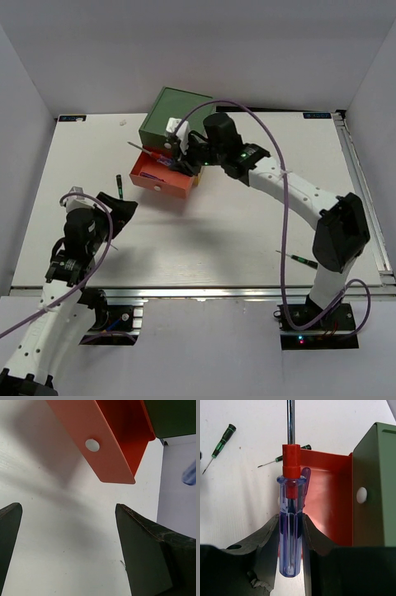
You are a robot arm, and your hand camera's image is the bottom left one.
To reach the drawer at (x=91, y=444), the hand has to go right.
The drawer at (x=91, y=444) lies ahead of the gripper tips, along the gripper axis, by 0.126 meters.
